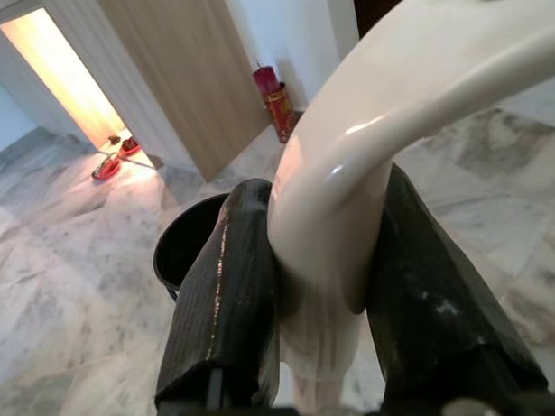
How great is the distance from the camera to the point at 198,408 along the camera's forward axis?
0.074 meters

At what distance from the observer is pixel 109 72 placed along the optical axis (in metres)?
1.283

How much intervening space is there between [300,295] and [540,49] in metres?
0.060

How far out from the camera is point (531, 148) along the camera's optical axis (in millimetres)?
1032

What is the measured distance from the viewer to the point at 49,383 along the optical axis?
101.9cm

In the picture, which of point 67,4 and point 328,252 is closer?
point 328,252

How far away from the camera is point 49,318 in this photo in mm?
1208

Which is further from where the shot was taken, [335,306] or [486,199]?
[486,199]

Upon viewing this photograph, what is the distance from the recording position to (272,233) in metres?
0.068

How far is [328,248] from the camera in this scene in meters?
0.063

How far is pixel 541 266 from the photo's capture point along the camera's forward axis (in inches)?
32.87

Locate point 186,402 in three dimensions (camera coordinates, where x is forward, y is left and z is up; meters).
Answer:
(0.077, 0.019, -0.041)

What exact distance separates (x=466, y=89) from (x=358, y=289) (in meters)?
0.045

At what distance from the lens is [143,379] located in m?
0.931

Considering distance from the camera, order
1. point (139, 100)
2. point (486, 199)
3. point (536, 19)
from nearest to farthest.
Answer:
point (536, 19)
point (486, 199)
point (139, 100)

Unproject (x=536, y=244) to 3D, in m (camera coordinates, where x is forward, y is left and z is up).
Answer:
(0.859, -0.612, -0.087)

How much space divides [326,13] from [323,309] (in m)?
1.213

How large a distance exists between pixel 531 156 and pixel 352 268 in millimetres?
1186

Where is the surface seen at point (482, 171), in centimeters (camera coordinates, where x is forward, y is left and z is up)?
(102.9, -58.2, 10.3)

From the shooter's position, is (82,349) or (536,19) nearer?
(536,19)

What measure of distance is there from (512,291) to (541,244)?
14.0cm

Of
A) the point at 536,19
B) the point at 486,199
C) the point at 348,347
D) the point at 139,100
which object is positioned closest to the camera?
the point at 536,19

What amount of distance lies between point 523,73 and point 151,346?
3.548 feet
